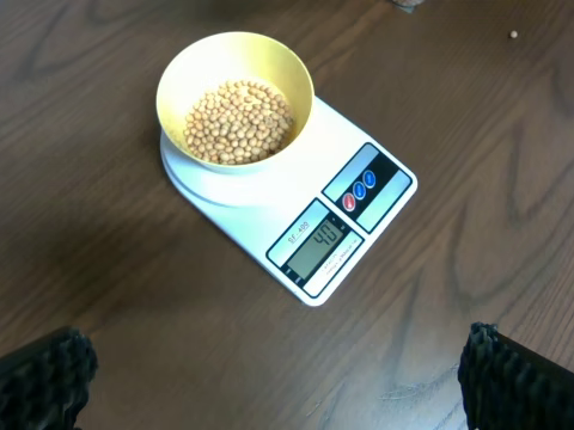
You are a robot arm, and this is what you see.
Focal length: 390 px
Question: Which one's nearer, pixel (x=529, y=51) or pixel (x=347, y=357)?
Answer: pixel (x=347, y=357)

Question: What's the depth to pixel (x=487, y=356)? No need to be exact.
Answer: 0.09 metres

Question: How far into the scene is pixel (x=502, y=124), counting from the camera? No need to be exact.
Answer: 0.39 metres

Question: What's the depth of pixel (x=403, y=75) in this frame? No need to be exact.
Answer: 0.41 metres

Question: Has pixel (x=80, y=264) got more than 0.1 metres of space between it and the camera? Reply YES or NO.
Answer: YES

